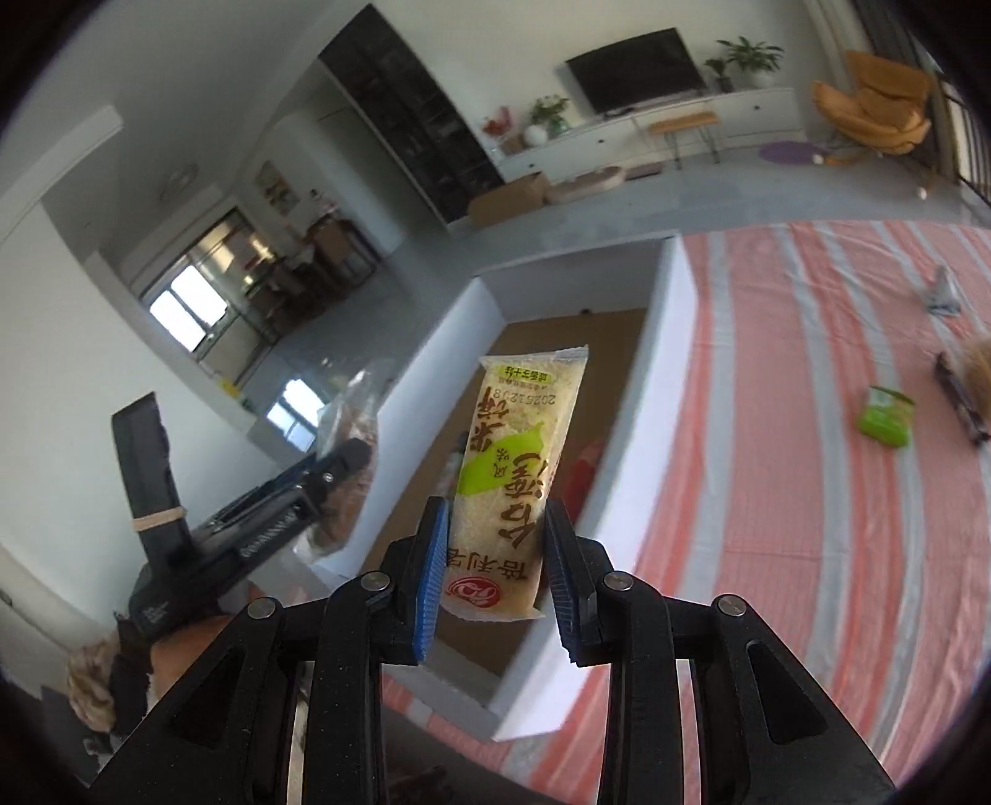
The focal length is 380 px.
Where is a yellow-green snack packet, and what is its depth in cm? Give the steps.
Position in the image: (521, 471)
Opposite edges: (459, 470), (550, 487)
Span in pixels = sqrt((550 - 459)**2 + (487 - 470)**2) = 93 px
Actual span ~ 2.9 cm
Distance from the camera = focal length * actual span / span in pixels = 380 * 2.9 / 93 = 11.8 cm
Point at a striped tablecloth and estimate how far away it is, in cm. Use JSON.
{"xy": [806, 434], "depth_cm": 24.3}
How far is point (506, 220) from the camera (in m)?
2.716
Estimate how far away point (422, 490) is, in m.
0.442
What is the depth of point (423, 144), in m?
2.720
